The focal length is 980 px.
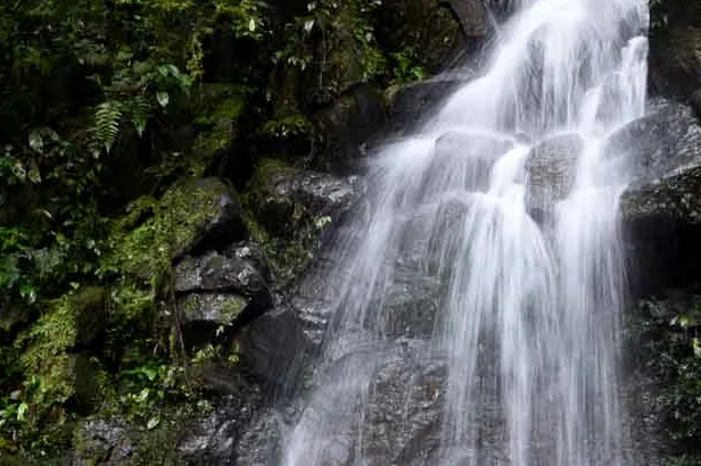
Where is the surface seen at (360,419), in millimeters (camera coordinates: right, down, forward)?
(86, 1637, 8488)

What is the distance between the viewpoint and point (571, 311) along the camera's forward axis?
28.6 feet

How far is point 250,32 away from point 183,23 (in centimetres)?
76

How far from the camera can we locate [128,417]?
8.62 metres

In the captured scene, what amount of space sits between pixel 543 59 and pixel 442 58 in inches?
55.2

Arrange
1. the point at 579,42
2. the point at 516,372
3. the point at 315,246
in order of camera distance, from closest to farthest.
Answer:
the point at 516,372, the point at 315,246, the point at 579,42

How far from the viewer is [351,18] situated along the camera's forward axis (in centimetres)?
1192

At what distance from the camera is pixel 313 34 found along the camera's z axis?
11492 millimetres

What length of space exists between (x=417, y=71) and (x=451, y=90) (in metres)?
0.65

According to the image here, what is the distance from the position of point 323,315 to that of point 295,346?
461 mm

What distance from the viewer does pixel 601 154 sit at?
9.78 metres

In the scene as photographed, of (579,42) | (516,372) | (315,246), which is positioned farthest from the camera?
(579,42)

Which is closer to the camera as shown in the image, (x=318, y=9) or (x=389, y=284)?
(x=389, y=284)

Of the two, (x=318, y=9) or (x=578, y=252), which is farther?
(x=318, y=9)

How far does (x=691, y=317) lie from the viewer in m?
8.28

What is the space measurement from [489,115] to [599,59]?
57.3 inches

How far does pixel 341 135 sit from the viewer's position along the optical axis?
11341 millimetres

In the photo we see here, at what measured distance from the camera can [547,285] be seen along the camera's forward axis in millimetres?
8931

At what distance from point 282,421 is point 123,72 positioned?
4275 millimetres

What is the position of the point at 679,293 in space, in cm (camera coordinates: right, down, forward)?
(291, 54, 852)

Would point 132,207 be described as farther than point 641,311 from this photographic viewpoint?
Yes

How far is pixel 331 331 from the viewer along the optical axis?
368 inches

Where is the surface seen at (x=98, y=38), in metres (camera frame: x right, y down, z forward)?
(-2.68, -2.06, 10.97)
